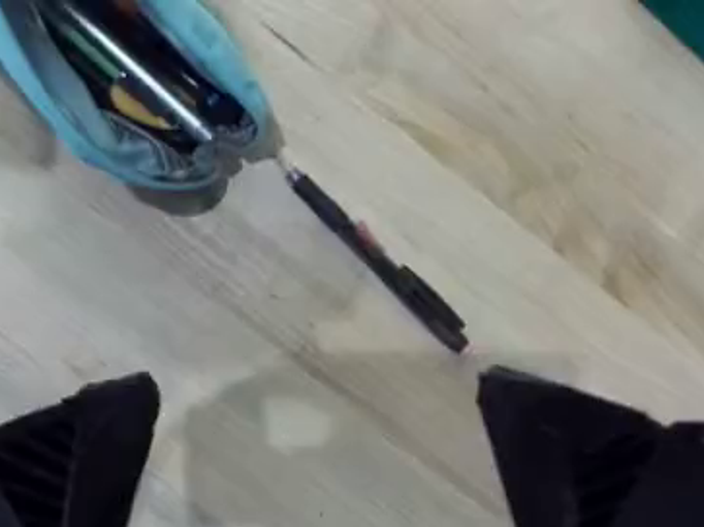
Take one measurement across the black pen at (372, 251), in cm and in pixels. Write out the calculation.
Physical span ≈ 14.3 cm
Opposite edges: (280, 159), (467, 345)
Span in pixels = √((467 − 280)² + (345 − 159)²) = 264 px
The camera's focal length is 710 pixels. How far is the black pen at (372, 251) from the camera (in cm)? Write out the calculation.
Distance = focal length × physical span / span in pixels = 710 × 14.3 / 264 = 38.5 cm
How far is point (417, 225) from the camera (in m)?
0.39
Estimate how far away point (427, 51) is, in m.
0.39
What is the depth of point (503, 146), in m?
0.39
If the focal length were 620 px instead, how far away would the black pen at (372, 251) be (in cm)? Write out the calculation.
Distance = focal length × physical span / span in pixels = 620 × 14.3 / 264 = 33.6 cm
